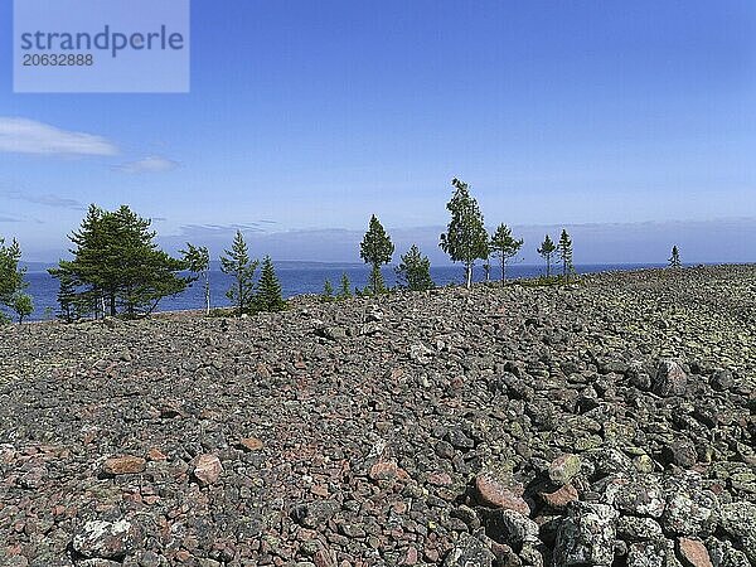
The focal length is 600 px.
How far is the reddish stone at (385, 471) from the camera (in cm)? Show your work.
Opposite edges: (369, 471), (398, 469)
Real span ≈ 33.1 cm
Span in pixels = √((398 − 369)² + (471 − 469)²) = 29 px
Depth = focal length × real span ÷ span in pixels = 600 × 33.1 ÷ 29 = 684.8 cm
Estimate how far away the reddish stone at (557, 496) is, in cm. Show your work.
Opposite edges: (543, 502), (577, 492)
Real span ≈ 35.8 cm
Span in pixels = √((577 − 543)² + (502 − 492)²) = 35 px
Depth = focal length × real span ÷ span in pixels = 600 × 35.8 ÷ 35 = 613.7 cm
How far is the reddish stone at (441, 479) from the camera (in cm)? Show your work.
Opposite edges: (427, 479), (452, 480)
Real span ≈ 27.3 cm
Span in pixels = √((452 − 427)² + (480 − 479)²) = 25 px
Depth = focal length × real span ÷ span in pixels = 600 × 27.3 ÷ 25 = 655.2 cm
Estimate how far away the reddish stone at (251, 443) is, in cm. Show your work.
Opposite edges: (239, 444), (263, 444)
Real span ≈ 28.5 cm
Span in pixels = 263 − 239 = 24 px
Depth = focal length × real span ÷ span in pixels = 600 × 28.5 ÷ 24 = 712.5 cm
